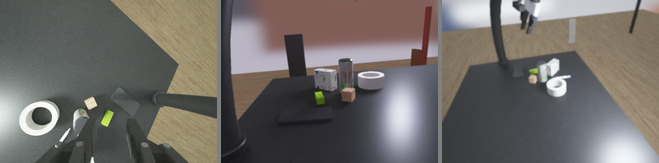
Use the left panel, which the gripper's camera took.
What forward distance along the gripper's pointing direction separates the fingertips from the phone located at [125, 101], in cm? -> ~36.1 cm.
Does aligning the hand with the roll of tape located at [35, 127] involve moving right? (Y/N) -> N.
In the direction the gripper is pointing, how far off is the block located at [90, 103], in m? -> ~0.278 m.
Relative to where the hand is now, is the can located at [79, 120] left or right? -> Left.
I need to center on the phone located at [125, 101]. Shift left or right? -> Right.
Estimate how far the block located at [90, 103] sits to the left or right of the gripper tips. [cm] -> Left by 8.4 cm.
